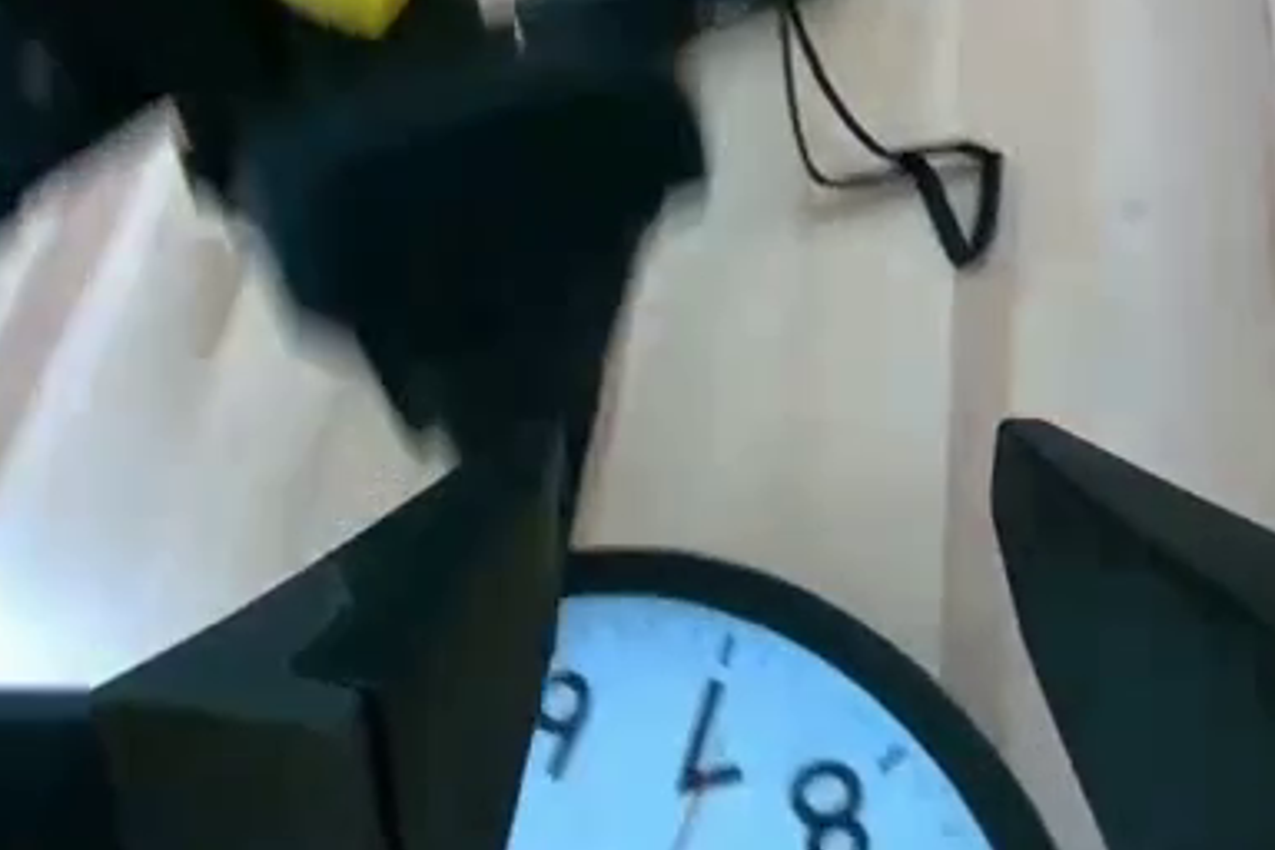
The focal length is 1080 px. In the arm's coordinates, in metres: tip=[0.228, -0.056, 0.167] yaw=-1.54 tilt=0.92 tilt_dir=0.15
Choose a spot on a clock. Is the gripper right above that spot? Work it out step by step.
Clock: pixel (752, 735)
Spot straight below the gripper: (844, 724)
Offset right in the picture ~ -0.021 m
Offset up in the picture ~ 0.000 m
Picture right, in the arm's axes = (cos(yaw), sin(yaw)) = (cos(-1.54), sin(-1.54)) = (0.031, -1.000)
Picture up, in the arm's axes = (-sin(yaw), cos(yaw)) = (1.000, 0.031)
Move = offset right * picture right + offset up * picture up = -0.021 * (0.031, -1.000) + 0.000 * (1.000, 0.031) = (-0.001, 0.021) m
Goal = tip + move = (0.228, -0.056) + (-0.001, 0.021) = (0.227, -0.035) m
Distance to move = sqrt((-0.001)**2 + 0.021**2) = 0.021 m
Lined up (within 0.02 m)? 0.021 >= 0.02, so no
